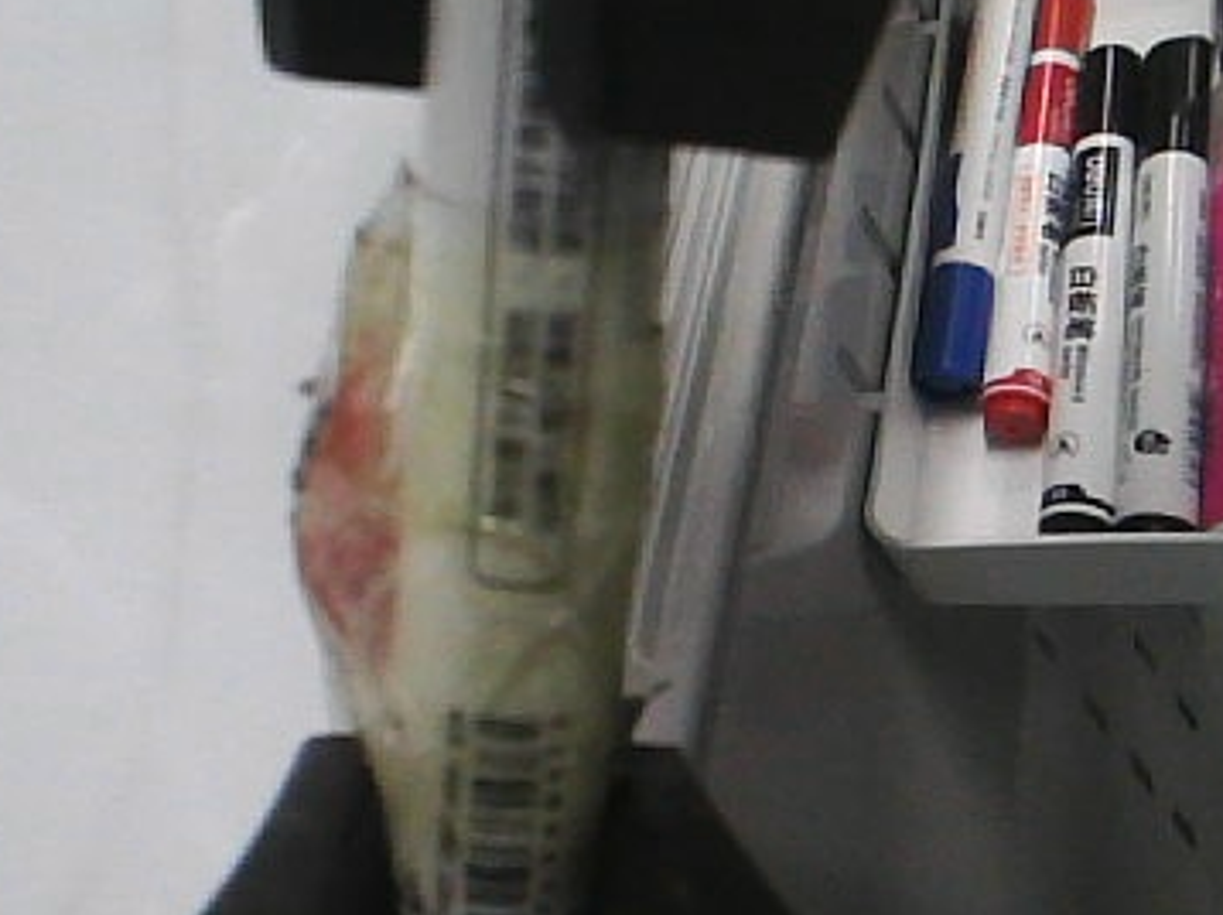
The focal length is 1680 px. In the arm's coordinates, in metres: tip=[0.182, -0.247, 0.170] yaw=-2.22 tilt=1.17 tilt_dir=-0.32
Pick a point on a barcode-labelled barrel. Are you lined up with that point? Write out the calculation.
Barcode-labelled barrel: pixel (517, 667)
Spot straight below the gripper: (490, 868)
Error right in the picture ~ 0.018 m
Error up in the picture ~ -0.002 m
Picture right, in the arm's axes = (cos(yaw), sin(yaw)) = (cos(-2.22), sin(-2.22)) = (-0.605, -0.797)
Picture up, in the arm's axes = (-sin(yaw), cos(yaw)) = (0.797, -0.605)
Move = error right * picture right + error up * picture up = 0.018 * (-0.605, -0.797) + (-0.002) * (0.797, -0.605) = (-0.012, -0.013) m
New position = tip + move = (0.182, -0.247) + (-0.012, -0.013) = (0.170, -0.260) m
Distance to move = sqrt((-0.012)**2 + (-0.013)**2) = 0.018 m
Lined up (within 0.02 m)? 0.018 < 0.02, so yes
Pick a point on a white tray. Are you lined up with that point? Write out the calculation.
White tray: pixel (1091, 568)
Spot straight below the gripper: (490, 868)
Error right in the picture ~ -0.001 m
Error up in the picture ~ 0.147 m
Picture right, in the arm's axes = (cos(yaw), sin(yaw)) = (cos(-2.22), sin(-2.22)) = (-0.605, -0.797)
Picture up, in the arm's axes = (-sin(yaw), cos(yaw)) = (0.797, -0.605)
Move = error right * picture right + error up * picture up = -0.001 * (-0.605, -0.797) + 0.147 * (0.797, -0.605) = (0.118, -0.088) m
New position = tip + move = (0.182, -0.247) + (0.118, -0.088) = (0.300, -0.335) m
Distance to move = sqrt(0.118**2 + (-0.088)**2) = 0.147 m
Lined up (within 0.02 m)? 0.147 >= 0.02, so no
